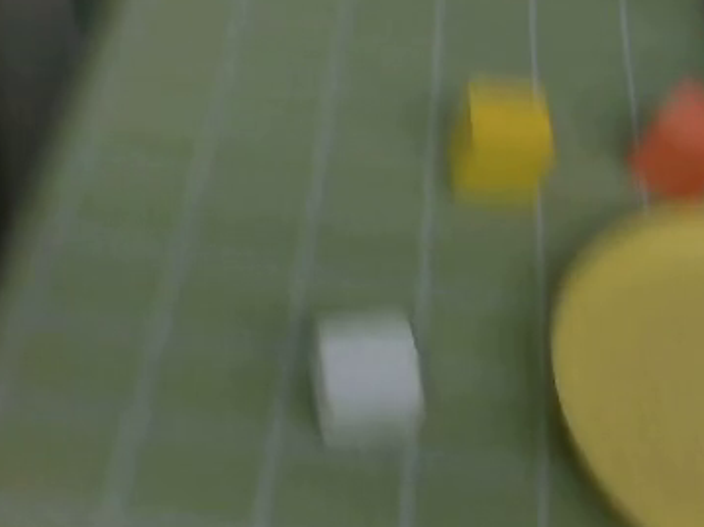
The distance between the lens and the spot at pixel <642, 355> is 0.485m.
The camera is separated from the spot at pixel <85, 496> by 0.411m.
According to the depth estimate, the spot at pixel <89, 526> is 0.403m from the camera.
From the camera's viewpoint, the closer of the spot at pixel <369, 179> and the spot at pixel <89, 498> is the spot at pixel <89, 498>.
